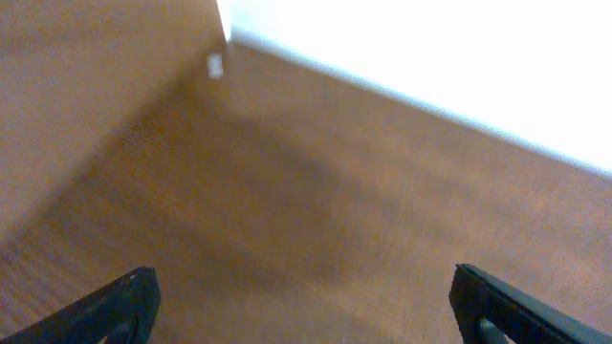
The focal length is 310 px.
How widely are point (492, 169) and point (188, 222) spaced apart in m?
0.184

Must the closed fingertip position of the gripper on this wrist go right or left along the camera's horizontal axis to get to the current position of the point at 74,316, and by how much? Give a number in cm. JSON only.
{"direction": "left", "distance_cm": 4.8}

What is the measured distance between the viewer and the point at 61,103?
0.541 ft

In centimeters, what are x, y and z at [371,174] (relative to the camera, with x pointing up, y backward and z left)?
(-0.1, -18.9, -3.9)

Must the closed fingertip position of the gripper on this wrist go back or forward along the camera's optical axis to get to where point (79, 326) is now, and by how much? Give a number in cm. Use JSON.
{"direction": "back", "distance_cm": 3.2}

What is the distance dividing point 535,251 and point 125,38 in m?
0.262

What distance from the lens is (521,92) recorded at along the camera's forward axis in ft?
0.572

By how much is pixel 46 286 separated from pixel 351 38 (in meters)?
0.221

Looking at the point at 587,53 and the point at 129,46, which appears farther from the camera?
the point at 129,46

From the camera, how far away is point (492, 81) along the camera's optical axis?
0.177 meters

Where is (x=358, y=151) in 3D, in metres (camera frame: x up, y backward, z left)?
(0.014, -0.198, -0.033)

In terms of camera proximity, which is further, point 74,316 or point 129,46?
point 129,46

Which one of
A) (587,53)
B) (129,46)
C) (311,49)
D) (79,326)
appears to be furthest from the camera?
(311,49)

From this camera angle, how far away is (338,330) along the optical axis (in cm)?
14.5

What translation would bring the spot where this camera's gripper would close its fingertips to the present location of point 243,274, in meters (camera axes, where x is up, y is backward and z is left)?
(-0.018, -0.063, 0.032)

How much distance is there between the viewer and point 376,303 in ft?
0.496

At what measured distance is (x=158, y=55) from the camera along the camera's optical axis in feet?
0.686

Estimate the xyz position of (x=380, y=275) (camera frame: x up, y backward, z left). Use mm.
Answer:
(-52, -158, -37)

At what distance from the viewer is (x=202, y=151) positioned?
0.652 feet

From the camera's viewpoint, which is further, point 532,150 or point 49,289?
point 532,150

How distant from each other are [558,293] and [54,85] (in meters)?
0.277

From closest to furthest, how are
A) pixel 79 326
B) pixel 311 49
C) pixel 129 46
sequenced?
1. pixel 79 326
2. pixel 129 46
3. pixel 311 49

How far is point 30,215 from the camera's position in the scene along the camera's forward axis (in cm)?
17.2

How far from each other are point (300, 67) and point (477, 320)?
8.08 inches

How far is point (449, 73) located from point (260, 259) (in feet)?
0.508

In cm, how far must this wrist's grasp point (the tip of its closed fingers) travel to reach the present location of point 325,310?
6.5

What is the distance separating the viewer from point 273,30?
229 mm
